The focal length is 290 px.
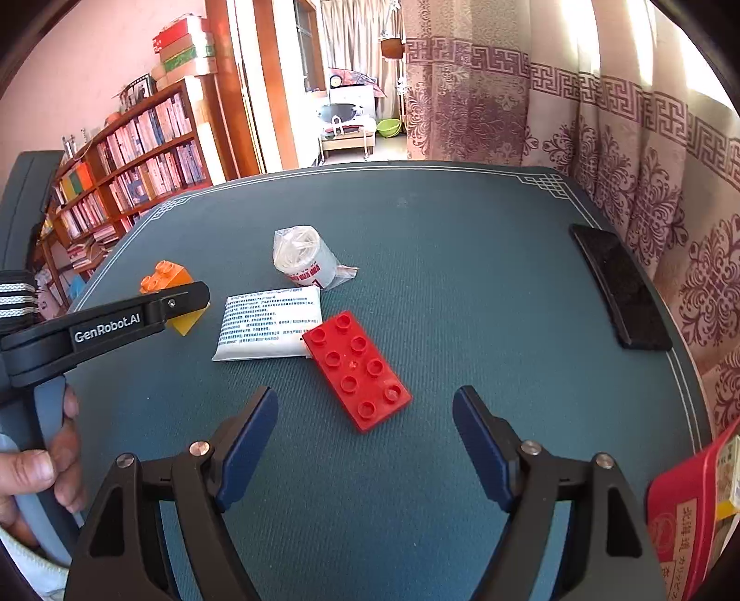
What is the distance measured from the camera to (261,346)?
0.567 ft

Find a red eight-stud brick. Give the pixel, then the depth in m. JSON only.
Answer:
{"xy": [359, 377], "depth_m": 0.146}

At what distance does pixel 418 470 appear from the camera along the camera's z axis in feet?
0.432

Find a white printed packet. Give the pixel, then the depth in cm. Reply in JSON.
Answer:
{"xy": [268, 328], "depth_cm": 17.9}

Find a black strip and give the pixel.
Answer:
[618,287]

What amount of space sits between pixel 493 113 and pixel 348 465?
1.614 feet

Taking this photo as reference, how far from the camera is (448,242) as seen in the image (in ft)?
0.821

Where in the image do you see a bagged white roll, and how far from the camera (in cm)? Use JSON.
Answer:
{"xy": [303, 259], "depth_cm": 18.9}

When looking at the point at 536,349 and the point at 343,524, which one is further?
the point at 536,349

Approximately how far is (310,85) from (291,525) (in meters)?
4.345

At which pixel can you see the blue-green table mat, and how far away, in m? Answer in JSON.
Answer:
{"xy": [463, 278], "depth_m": 0.219}

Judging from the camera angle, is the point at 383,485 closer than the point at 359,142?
Yes

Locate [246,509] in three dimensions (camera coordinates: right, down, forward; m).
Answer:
(-0.065, 0.107, 0.121)

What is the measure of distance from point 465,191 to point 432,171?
7.3 cm

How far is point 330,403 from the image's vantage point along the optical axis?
6.37 inches

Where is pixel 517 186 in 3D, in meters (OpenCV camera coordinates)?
(0.212, -0.181, 0.326)

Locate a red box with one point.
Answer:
[685,523]

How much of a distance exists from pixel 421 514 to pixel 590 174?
45.5 centimetres

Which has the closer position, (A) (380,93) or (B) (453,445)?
(B) (453,445)

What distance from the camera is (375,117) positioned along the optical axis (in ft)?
11.463

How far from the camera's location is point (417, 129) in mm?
399

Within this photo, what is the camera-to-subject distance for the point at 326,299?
0.218 metres

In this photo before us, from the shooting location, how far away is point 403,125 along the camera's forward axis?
3608 millimetres
